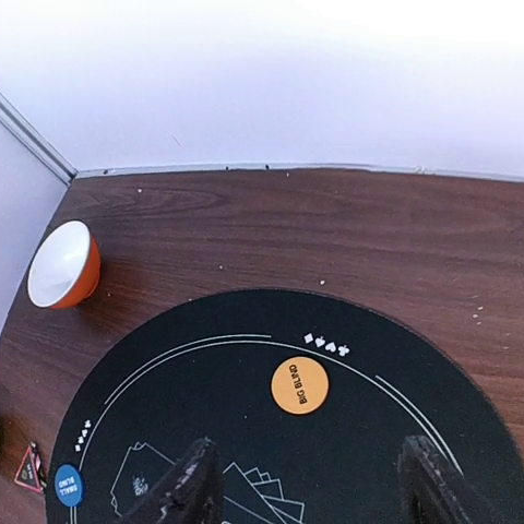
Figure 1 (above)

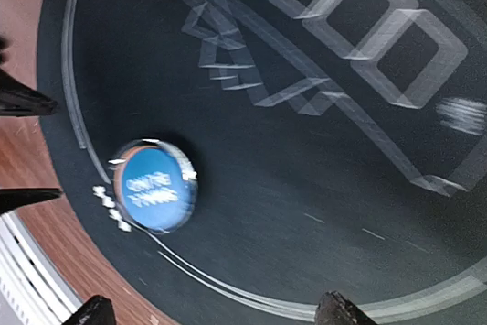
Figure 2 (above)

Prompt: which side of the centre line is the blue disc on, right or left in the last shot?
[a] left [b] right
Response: [a] left

